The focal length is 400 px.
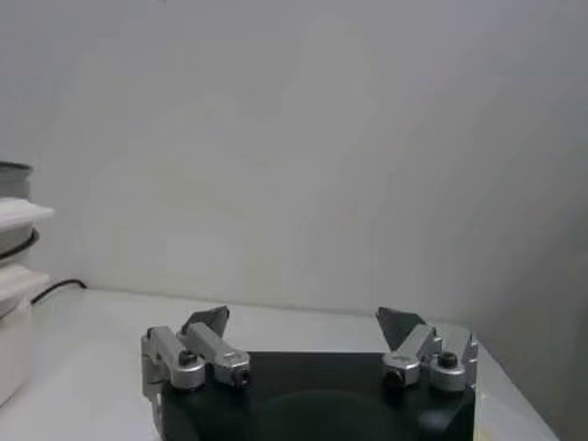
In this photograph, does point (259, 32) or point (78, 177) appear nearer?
point (259, 32)

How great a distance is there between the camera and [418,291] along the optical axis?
61.3cm

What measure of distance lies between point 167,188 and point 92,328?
0.234 m

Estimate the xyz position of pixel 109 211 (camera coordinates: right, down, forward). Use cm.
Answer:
(-30.6, -1.5, 64.9)

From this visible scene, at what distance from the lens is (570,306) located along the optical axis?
59.3 centimetres

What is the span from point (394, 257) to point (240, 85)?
34.8cm

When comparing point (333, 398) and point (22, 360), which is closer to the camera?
point (333, 398)

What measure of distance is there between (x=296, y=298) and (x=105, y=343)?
11.14 inches

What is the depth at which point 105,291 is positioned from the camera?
65.8 cm

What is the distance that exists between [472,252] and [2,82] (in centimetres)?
79.4

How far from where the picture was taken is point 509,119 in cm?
55.9

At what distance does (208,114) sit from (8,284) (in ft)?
1.251

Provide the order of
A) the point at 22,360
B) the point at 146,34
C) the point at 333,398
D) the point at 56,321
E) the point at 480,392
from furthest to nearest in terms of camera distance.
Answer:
the point at 146,34 > the point at 56,321 > the point at 480,392 > the point at 22,360 > the point at 333,398

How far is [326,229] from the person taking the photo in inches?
24.10

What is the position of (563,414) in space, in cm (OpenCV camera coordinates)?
(42.2, 30.3, 62.2)

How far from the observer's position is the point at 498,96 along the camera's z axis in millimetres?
556

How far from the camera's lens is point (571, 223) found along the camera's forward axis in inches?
22.53

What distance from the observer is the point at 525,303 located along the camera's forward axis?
23.58 inches

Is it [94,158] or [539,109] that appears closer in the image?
[539,109]

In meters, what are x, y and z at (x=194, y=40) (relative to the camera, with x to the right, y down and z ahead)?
(-0.151, -0.272, 0.597)

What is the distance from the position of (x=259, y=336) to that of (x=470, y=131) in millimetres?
410

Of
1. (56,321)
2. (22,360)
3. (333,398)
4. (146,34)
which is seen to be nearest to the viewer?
(333,398)

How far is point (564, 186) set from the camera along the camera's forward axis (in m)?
0.565
